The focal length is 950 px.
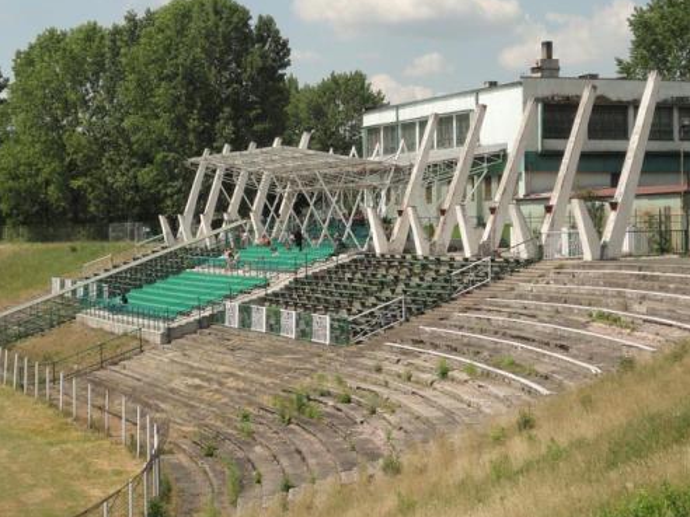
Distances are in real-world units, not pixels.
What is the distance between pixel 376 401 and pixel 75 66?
55.9 m

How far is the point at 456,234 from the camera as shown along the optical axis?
4463 cm

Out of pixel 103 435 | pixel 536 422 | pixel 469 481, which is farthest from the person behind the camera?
pixel 103 435

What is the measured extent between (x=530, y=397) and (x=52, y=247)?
169 feet

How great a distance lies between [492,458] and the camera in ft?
43.8

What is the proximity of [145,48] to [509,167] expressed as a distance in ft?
131

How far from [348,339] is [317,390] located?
432 cm

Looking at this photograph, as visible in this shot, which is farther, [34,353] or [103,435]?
[34,353]

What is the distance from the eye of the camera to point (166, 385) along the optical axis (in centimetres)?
2920

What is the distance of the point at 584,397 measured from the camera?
15478 millimetres

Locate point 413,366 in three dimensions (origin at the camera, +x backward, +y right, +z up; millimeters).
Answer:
(-23174, 1662, -2636)

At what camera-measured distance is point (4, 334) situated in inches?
1766

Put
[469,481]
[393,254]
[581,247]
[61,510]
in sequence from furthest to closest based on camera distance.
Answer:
[393,254], [581,247], [61,510], [469,481]

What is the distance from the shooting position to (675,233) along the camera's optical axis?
97.0ft

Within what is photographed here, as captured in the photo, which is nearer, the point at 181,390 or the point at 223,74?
the point at 181,390

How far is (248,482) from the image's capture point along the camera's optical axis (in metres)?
17.8

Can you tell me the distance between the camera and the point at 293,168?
43265mm

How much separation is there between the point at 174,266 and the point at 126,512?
1342 inches

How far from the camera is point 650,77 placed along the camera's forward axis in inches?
1141

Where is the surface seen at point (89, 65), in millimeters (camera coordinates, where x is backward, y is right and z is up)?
(-70130, -18830, 14249)

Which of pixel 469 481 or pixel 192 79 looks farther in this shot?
pixel 192 79

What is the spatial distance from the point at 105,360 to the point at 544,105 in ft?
74.9

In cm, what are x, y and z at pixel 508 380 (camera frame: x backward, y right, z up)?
(-1959, 338, -252)
